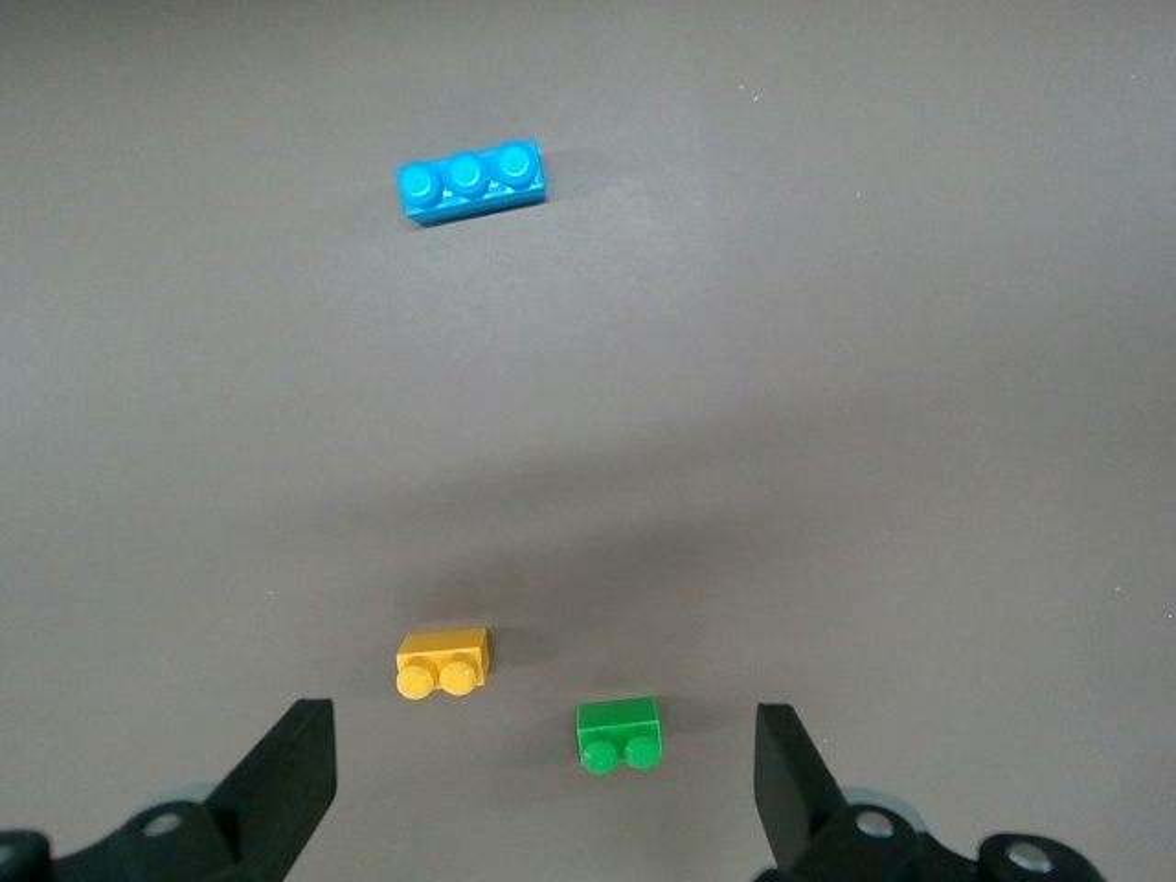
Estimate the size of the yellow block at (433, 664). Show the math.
Real size: about 6.6 cm
Edges: (397, 668), (489, 660)
Apparent size = sqrt((489 - 397)^2 + (668 - 660)^2) = 92 px
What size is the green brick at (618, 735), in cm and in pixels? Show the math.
Real size: about 6.3 cm
Edges: (577, 740), (659, 731)
Apparent size = sqrt((659 - 577)^2 + (740 - 731)^2) = 82 px
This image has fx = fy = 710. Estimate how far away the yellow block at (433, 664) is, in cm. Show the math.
Distance from the camera = focal length * real size / apparent size = 710 * 6.6 / 92 = 50.9 cm
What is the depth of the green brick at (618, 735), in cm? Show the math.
Distance from the camera = focal length * real size / apparent size = 710 * 6.3 / 82 = 54.5 cm
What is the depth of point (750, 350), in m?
0.533
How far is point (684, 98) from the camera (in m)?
0.500
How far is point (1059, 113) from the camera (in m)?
0.512
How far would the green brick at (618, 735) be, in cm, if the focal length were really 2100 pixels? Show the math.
Distance from the camera = focal length * real size / apparent size = 2100 * 6.3 / 82 = 161.3 cm
